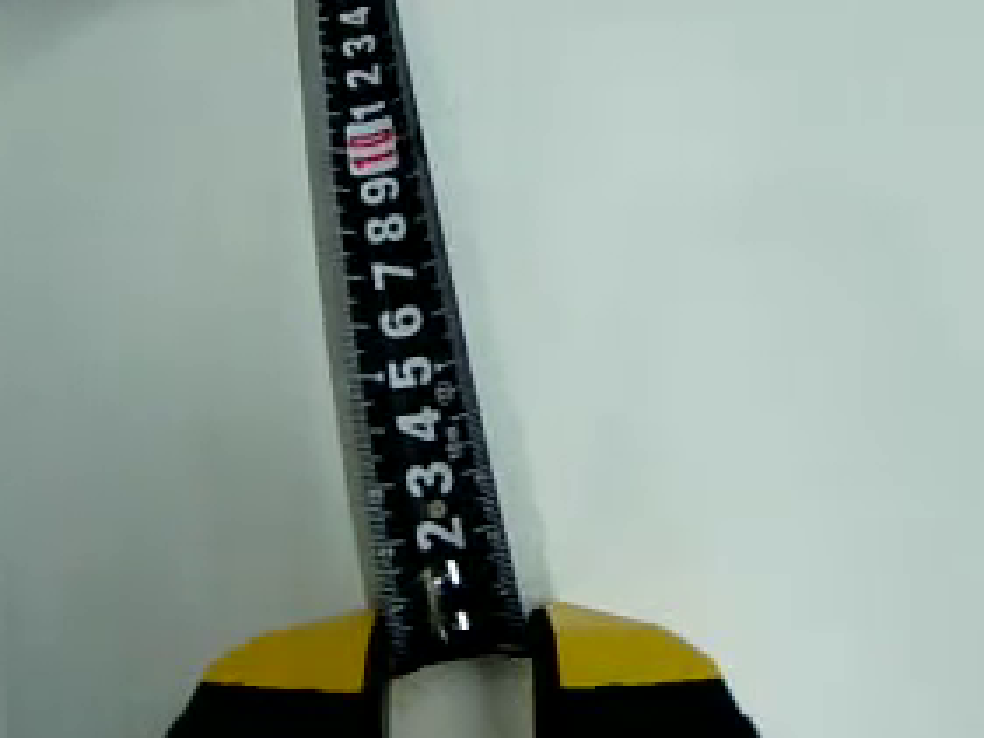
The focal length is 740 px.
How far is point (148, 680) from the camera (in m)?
0.123
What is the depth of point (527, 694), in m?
0.119
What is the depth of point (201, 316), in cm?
15.5
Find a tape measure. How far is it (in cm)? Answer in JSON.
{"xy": [435, 550], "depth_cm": 11.5}
